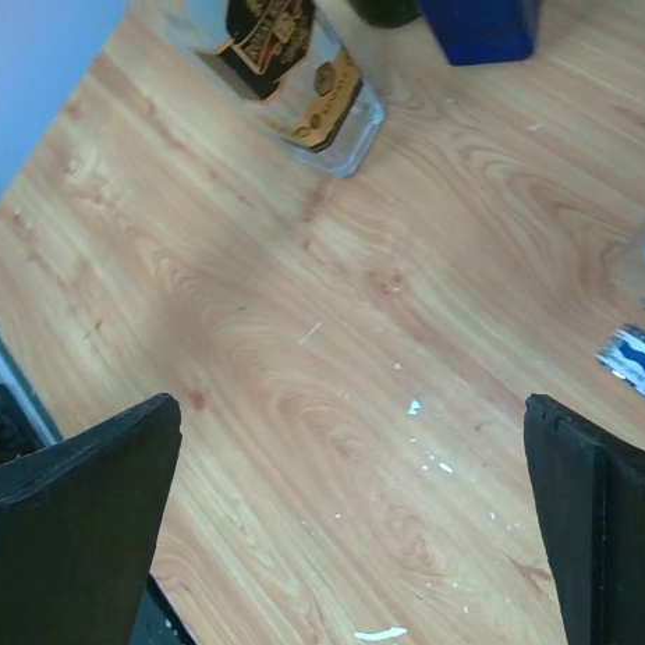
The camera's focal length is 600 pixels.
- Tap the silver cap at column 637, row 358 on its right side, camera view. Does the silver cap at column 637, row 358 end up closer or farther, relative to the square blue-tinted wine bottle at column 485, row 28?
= closer
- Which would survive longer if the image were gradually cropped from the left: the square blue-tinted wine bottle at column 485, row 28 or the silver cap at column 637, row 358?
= the silver cap
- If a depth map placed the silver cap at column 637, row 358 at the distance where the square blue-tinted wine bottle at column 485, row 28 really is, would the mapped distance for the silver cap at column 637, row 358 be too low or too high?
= too high
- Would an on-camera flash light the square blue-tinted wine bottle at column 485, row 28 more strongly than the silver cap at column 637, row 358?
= no
